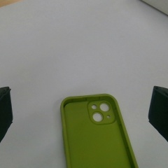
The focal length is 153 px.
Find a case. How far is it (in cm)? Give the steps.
Pixel: (96, 131)
Opposite edges: (63, 136), (125, 130)
Apparent size = √((125 − 63)² + (136 − 130)²) = 62 px
Physical size ≈ 7.7 cm
Depth = focal length × physical size ÷ apparent size = 153 × 7.7 ÷ 62 = 19.0 cm
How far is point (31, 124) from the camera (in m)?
0.19
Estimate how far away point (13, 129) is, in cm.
18.9
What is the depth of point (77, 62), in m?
0.25
